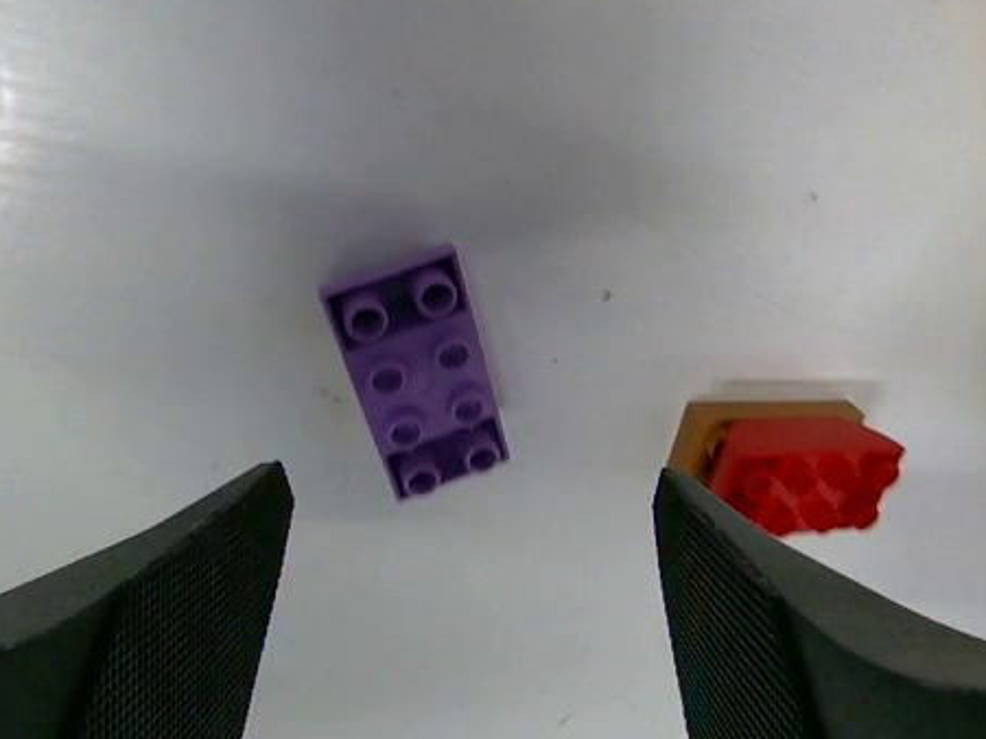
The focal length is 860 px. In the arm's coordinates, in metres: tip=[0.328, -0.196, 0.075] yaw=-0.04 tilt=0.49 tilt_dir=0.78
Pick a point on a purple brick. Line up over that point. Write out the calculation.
Purple brick: pixel (401, 318)
Where the gripper would land: (397, 339)
Gap right in the image: about 0.002 m
Gap up in the image: about 0.005 m
Image right, in the arm's axes = (cos(yaw), sin(yaw)) = (cos(-0.04), sin(-0.04)) = (0.999, -0.040)
Image up, in the arm's axes = (-sin(yaw), cos(yaw)) = (0.040, 0.999)
Move = gap right * image right + gap up * image up = 0.002 * (0.999, -0.040) + 0.005 * (0.040, 0.999) = (0.002, 0.005) m
Goal = tip + move = (0.328, -0.196) + (0.002, 0.005) = (0.330, -0.191) m
Length of the move = sqrt(0.002^2 + 0.005^2) = 0.005 m
Already lined up (within 0.02 m)? 0.005 < 0.02, so yes
